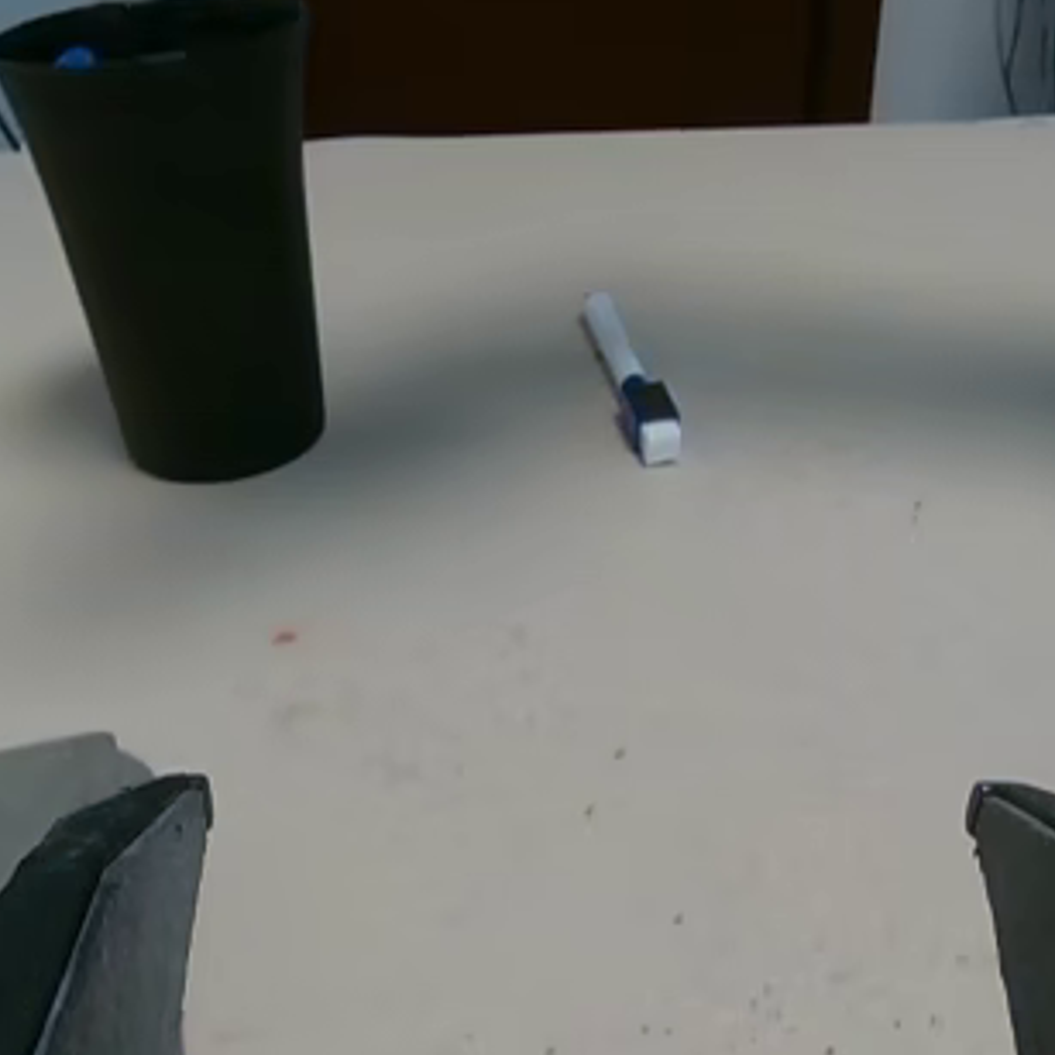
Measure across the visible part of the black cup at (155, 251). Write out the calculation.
Actual size ≈ 13.2 cm
Edges: (144, 3), (166, 480)
Apparent size = √((166 − 144)² + (480 − 3)²) = 478 px
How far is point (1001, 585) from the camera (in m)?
0.313
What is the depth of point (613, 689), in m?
0.294
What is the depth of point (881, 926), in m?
0.234
